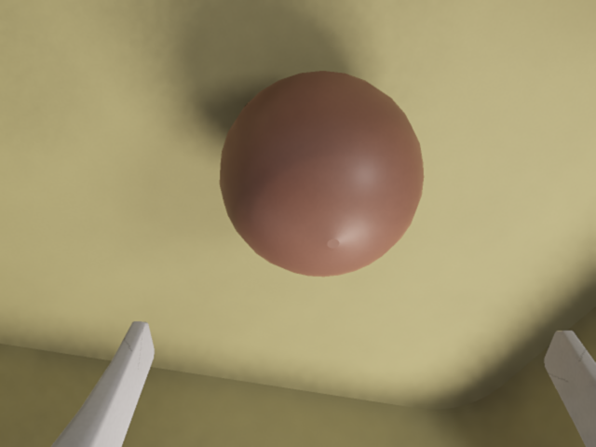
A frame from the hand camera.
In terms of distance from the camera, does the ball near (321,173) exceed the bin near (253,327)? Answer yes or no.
No

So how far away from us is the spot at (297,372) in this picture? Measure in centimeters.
25 cm

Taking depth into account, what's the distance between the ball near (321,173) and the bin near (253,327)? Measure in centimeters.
13 cm

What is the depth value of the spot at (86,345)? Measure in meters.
0.22 m

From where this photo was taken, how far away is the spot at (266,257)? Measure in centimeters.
12 cm

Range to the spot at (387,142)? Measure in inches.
4 in

